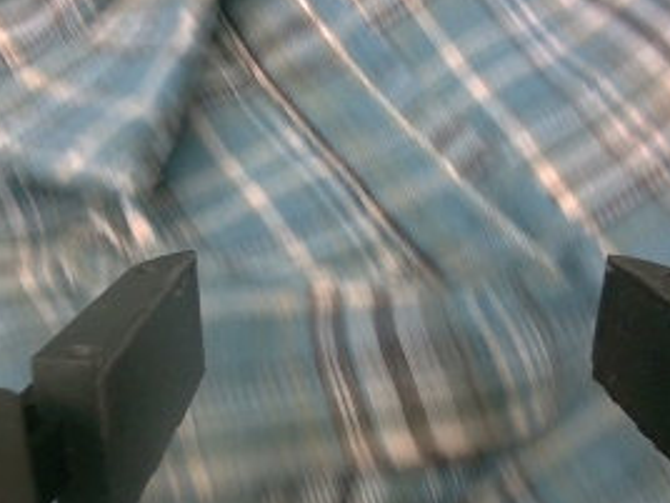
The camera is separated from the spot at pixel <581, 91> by 171 millimetres.
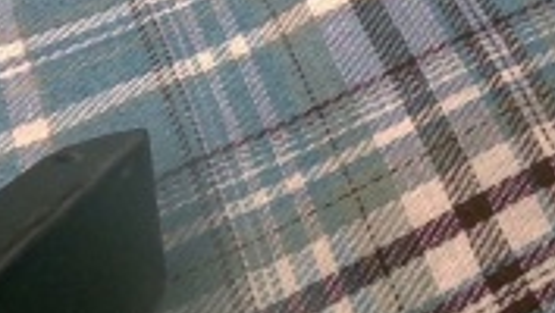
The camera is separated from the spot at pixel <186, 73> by 114 millimetres.
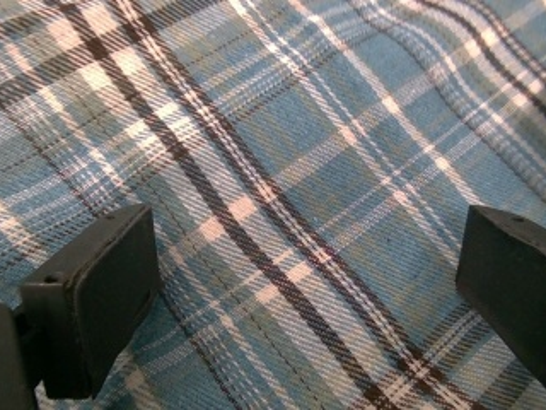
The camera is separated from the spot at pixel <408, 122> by 110 millimetres.
